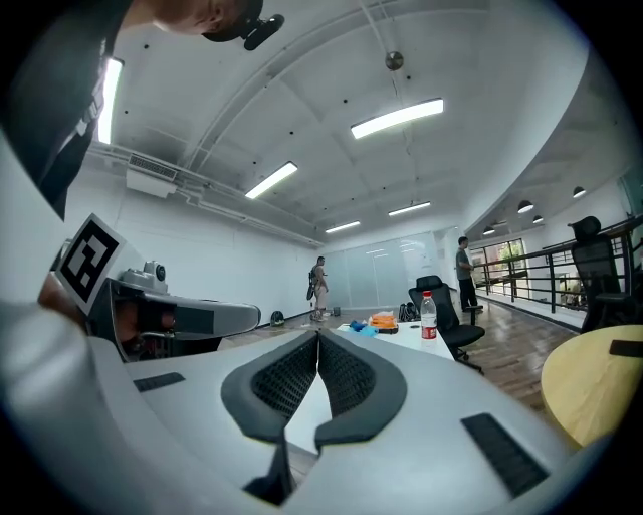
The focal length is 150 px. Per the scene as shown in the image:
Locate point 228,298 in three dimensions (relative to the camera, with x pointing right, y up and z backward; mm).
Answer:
(-2125, -1009, -3220)

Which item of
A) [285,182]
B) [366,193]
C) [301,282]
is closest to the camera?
[285,182]

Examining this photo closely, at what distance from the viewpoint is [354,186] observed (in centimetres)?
420.8

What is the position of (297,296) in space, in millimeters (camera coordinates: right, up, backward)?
(-712, -1413, -5145)

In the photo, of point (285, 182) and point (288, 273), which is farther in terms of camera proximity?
point (288, 273)

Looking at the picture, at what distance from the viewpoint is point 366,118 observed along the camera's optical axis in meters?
2.07

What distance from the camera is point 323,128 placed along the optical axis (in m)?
2.29

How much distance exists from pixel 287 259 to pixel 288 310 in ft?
5.60

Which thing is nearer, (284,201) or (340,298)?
(284,201)

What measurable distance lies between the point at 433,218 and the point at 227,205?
244.80 inches

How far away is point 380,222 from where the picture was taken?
542.6 centimetres

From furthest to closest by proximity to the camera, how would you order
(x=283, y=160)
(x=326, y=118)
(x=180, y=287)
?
1. (x=283, y=160)
2. (x=180, y=287)
3. (x=326, y=118)

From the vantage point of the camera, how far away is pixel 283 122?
2072 millimetres

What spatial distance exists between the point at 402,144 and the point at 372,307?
4917 millimetres

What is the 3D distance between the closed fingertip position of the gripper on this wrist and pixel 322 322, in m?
4.38

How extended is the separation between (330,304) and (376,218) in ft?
12.48

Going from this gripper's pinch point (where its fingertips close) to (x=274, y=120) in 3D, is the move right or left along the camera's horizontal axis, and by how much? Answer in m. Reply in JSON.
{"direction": "left", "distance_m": 0.726}

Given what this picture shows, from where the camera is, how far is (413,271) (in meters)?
4.58

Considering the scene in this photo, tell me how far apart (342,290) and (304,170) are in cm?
431.9

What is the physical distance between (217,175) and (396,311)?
631.1cm

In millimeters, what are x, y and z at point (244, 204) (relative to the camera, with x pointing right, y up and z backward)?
(-1911, 1321, -3603)

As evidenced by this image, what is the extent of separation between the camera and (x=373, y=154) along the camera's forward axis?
298.0cm

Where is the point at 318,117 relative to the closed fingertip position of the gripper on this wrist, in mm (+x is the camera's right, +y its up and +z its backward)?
(18, 2415, -1950)

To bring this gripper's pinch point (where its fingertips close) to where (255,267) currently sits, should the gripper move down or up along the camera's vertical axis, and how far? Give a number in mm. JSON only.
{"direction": "down", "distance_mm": 265}

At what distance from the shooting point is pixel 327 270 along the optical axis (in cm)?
621.8

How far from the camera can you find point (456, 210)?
3.97m

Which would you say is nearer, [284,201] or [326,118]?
[326,118]
